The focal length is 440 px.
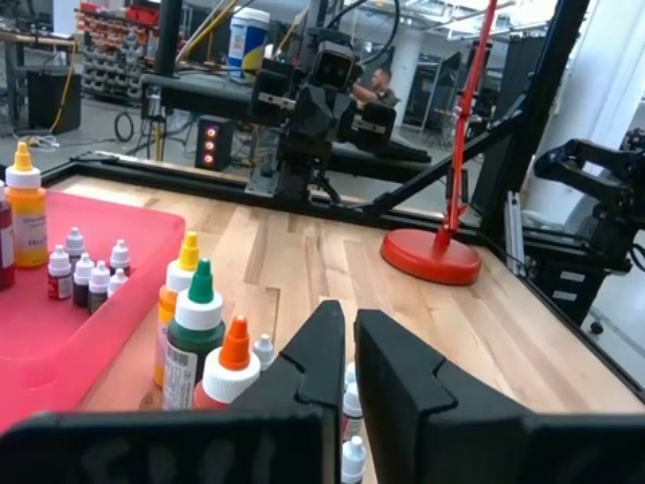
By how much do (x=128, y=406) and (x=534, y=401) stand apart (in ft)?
1.11

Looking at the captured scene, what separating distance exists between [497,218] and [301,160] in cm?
36.2

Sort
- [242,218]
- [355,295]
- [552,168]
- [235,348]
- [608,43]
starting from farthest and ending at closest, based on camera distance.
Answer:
[608,43] > [552,168] > [242,218] > [355,295] > [235,348]

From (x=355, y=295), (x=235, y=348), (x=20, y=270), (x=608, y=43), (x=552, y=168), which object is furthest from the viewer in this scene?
(x=608, y=43)

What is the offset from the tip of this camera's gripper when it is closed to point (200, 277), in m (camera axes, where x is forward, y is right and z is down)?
(0.149, -0.081, 0.001)

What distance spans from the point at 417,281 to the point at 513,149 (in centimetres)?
32.2

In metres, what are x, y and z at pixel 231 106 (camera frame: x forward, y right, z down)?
(0.973, -0.204, -0.303)

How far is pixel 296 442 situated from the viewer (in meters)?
0.04

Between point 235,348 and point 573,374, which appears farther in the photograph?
point 573,374

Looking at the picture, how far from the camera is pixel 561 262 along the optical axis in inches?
30.71

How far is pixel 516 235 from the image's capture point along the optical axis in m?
0.71

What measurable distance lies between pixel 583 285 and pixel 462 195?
37.2cm

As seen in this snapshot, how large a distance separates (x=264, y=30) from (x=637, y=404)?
1.24 meters

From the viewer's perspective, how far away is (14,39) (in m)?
3.28

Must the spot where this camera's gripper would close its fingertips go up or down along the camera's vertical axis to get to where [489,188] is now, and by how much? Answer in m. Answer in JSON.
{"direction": "up", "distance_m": 0.116}

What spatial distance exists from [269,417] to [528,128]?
0.79 meters

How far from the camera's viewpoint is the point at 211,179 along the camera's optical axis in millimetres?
764

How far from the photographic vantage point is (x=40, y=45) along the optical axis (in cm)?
338.5

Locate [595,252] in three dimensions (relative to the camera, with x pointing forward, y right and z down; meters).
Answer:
(0.797, 0.498, 0.018)

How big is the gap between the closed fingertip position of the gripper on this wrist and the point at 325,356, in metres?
0.04

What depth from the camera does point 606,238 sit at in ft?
2.57

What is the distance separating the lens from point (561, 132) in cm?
350.8

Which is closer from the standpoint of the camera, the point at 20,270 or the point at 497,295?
the point at 20,270

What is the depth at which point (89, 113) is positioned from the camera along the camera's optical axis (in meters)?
4.08

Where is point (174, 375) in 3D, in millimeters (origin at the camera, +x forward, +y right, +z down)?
(272, -94, 85)

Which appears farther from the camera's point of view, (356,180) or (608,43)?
(608,43)

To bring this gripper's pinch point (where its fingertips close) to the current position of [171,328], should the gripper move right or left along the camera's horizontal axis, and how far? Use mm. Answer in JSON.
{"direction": "left", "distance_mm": 102}
